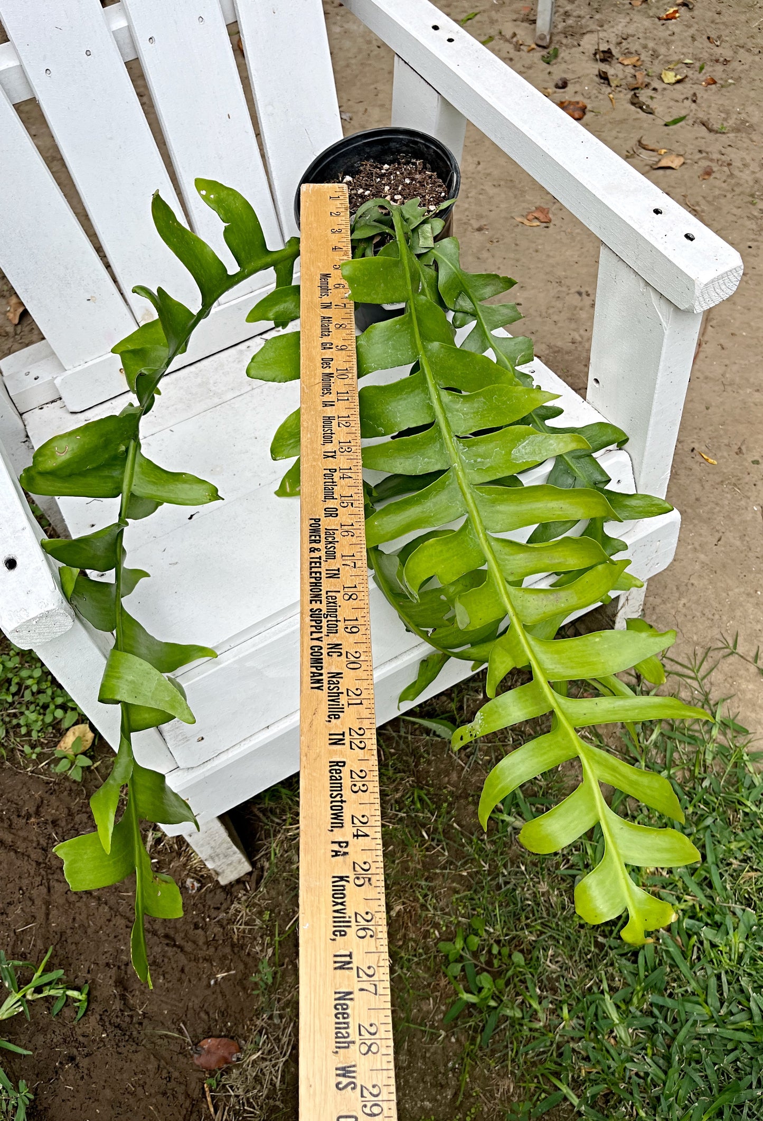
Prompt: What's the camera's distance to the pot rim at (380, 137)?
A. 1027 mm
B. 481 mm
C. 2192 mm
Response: A

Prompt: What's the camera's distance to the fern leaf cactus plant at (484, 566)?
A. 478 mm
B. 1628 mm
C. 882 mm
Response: C

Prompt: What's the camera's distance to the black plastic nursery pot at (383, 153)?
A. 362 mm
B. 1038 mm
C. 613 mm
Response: B

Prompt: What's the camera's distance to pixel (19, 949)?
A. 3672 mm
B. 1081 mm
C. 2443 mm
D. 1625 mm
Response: B

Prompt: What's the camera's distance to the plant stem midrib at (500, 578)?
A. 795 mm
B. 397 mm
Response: A

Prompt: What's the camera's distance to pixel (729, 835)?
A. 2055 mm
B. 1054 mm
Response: B

